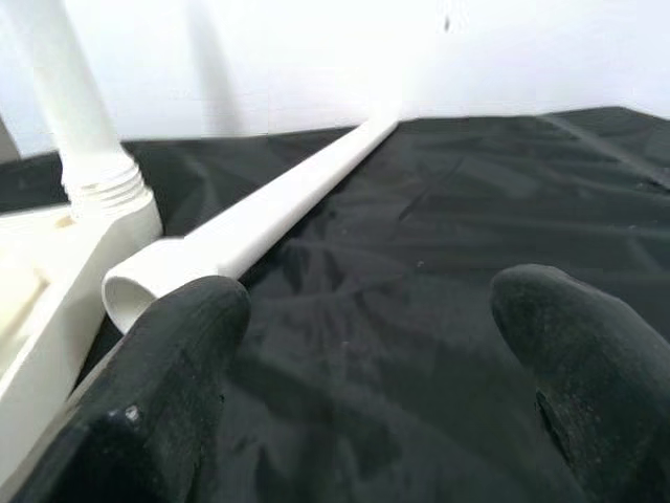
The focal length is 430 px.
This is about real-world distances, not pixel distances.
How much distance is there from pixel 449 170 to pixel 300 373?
0.26 metres

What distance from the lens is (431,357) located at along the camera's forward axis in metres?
0.19

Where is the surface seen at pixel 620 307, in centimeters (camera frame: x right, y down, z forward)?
(4.9, 1.1, 7.2)

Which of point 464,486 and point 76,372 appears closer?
point 464,486

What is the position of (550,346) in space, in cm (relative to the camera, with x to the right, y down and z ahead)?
(4.0, 1.9, 7.9)

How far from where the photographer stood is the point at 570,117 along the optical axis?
18.94 inches

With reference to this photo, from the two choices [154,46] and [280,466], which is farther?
[154,46]

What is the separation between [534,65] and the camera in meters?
0.49

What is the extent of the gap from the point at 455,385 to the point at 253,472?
0.09 m

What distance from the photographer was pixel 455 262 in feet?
0.83

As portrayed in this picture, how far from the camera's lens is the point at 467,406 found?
0.17 m

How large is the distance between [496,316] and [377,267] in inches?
6.17

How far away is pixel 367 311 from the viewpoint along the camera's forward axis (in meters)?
0.22

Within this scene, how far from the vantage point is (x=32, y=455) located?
0.05m

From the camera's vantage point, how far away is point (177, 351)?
2.64 inches

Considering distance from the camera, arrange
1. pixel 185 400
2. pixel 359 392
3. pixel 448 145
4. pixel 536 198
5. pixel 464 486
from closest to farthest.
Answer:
pixel 185 400 < pixel 464 486 < pixel 359 392 < pixel 536 198 < pixel 448 145

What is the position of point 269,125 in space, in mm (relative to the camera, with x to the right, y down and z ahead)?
(-87, -154, 533)

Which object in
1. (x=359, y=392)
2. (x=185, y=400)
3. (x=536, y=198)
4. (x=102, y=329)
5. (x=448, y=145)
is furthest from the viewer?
(x=448, y=145)

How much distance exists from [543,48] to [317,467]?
20.29 inches

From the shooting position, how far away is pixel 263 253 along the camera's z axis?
27.5 centimetres

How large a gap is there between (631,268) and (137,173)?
1.116 ft

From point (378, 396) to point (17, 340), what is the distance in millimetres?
179

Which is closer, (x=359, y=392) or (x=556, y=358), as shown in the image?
(x=556, y=358)
